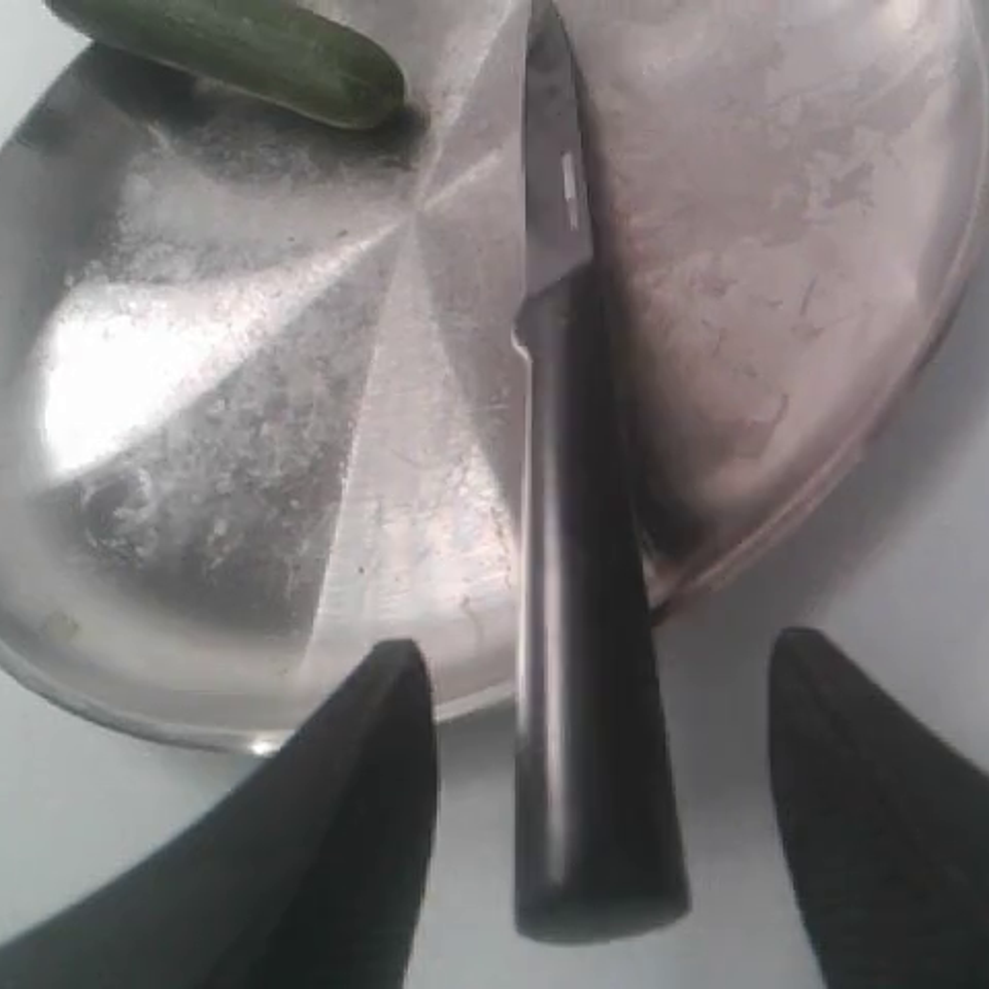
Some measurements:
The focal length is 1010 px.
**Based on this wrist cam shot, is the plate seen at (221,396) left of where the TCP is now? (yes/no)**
Yes

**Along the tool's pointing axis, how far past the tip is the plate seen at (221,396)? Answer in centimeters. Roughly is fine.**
13

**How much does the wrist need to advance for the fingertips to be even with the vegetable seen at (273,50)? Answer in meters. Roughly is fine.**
0.20

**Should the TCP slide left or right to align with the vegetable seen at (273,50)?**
left

